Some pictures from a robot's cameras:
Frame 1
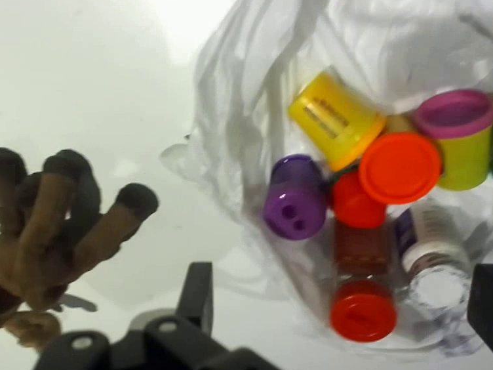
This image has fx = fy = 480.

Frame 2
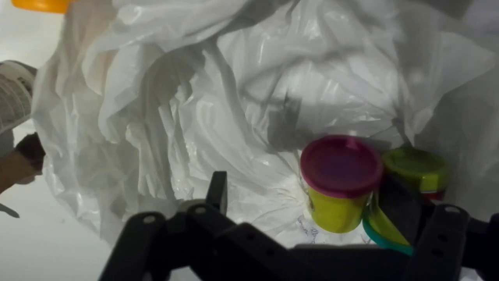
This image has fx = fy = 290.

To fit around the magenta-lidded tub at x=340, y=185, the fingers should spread 0.047 m.
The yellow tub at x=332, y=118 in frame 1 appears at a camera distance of 0.319 m.
